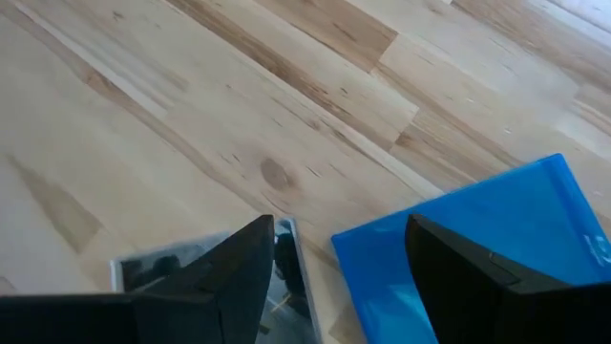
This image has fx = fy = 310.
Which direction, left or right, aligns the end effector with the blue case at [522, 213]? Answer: Right.
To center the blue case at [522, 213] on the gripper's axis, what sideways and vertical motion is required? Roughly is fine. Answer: Right by 0.14 m, then down by 0.04 m.
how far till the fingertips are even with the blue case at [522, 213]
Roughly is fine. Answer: 0.09 m.
